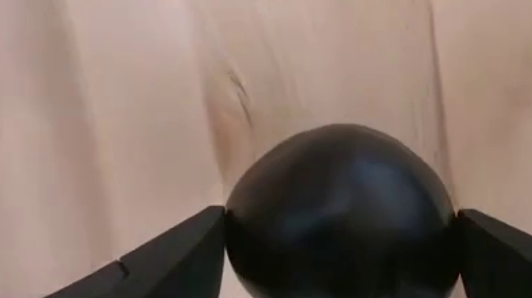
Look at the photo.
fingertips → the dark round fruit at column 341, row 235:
0.020 m
